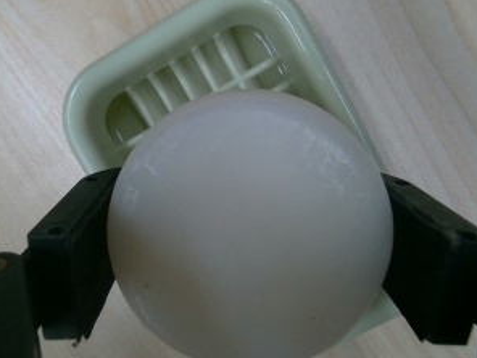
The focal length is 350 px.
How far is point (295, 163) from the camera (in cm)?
7.3
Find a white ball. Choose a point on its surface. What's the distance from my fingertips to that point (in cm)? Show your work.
Where the fingertips would meet: at (233, 184), depth ≈ 11.2 cm
White ball: at (250, 226), depth ≈ 7.4 cm
Forward = object depth - fingertip depth = 7.4 - 11.2 = -3.8 cm
Right of the fingertips ≈ 0.1 cm
Down from the fingertips ≈ 0.7 cm
Total distance = √(forward² + right² + down²) = √((-3.8)² + 0.1² + 0.7²) = 3.9 cm
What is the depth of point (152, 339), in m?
0.156
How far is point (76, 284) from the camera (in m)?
0.068
